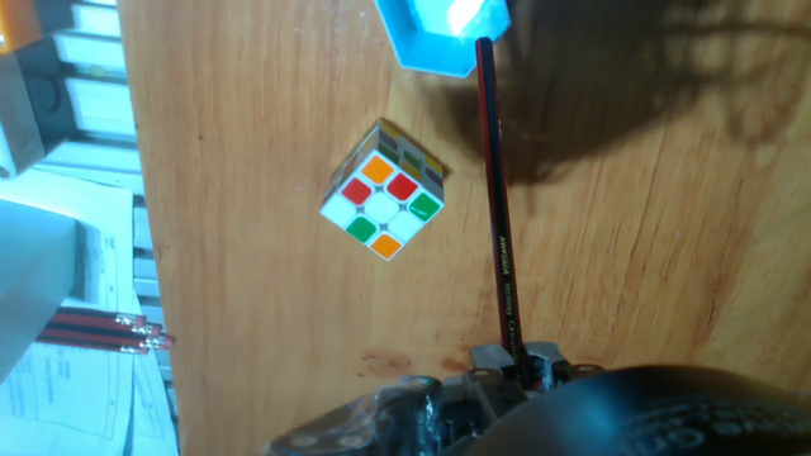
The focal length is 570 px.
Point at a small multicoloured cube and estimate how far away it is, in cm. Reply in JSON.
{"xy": [384, 200], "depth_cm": 34.2}
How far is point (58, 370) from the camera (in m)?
0.490
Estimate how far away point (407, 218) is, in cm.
34.8
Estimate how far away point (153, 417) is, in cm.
52.1
